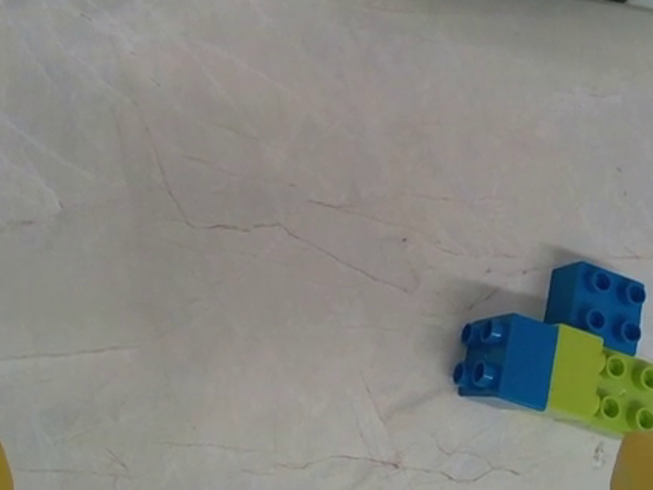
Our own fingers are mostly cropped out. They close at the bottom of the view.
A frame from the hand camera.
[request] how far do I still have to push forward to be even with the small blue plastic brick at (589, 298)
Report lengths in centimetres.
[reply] 14.0 centimetres
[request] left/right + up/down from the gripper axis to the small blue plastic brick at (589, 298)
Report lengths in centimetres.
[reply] 11.4 centimetres right / 5.7 centimetres down
